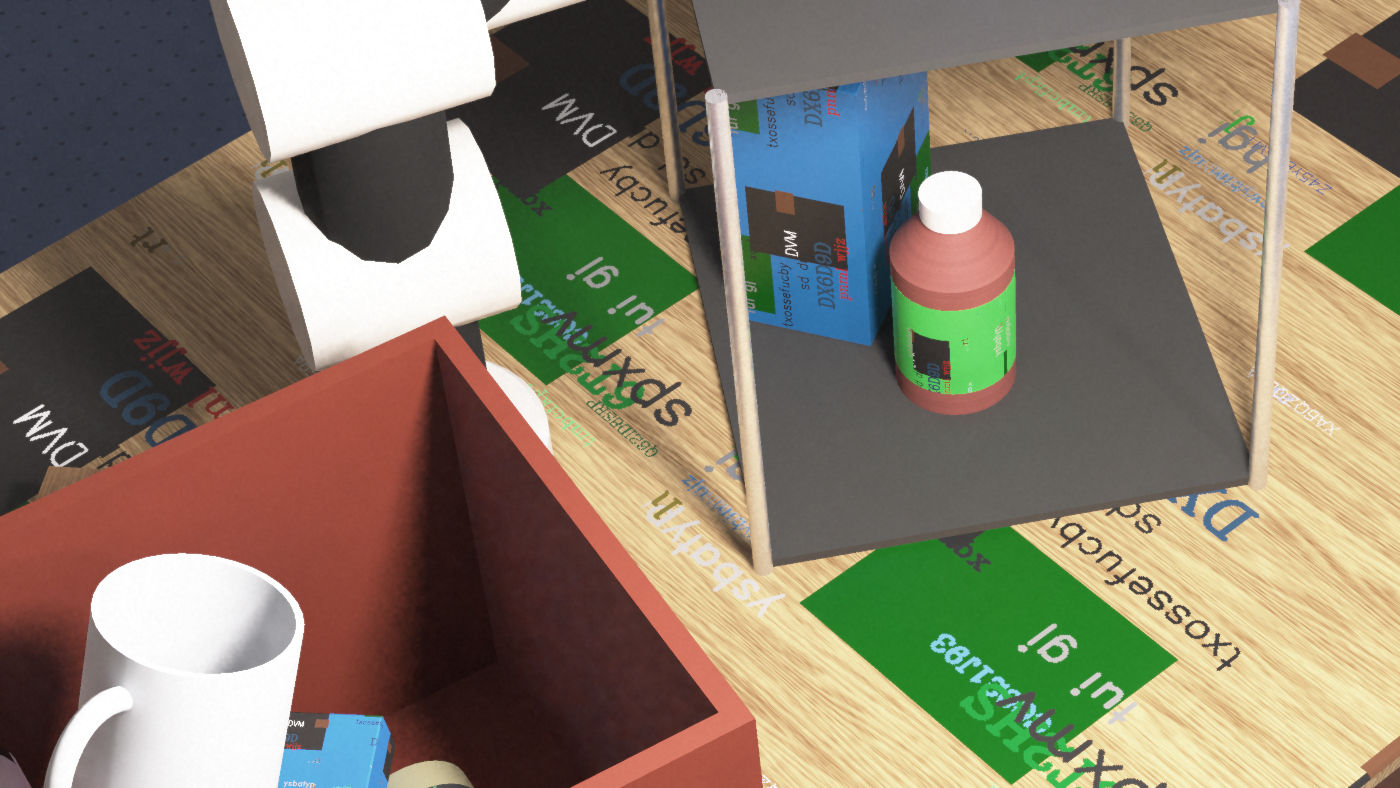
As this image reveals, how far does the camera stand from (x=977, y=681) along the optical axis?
151.0 centimetres

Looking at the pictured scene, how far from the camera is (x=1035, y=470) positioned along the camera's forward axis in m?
1.590

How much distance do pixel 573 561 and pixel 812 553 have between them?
0.847 feet

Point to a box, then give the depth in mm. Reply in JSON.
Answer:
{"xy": [828, 200], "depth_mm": 1592}

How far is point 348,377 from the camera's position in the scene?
4.490ft

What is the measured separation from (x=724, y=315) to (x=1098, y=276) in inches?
7.62

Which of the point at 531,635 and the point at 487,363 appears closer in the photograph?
the point at 531,635

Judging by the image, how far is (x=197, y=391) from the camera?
1.681 metres

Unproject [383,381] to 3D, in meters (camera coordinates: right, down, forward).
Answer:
(-0.134, -0.005, 1.381)

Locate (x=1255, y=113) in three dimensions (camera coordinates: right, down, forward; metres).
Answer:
(0.300, -0.152, 1.763)

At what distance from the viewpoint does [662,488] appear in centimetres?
160.9

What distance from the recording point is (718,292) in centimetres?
169.3

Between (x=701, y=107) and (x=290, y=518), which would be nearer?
(x=290, y=518)

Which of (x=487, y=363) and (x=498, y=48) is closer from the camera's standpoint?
(x=487, y=363)

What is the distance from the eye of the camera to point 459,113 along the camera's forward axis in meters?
1.815

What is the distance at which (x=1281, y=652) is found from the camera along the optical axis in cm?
150.7

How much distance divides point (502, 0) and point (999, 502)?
1.145 feet

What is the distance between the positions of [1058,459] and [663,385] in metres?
0.207
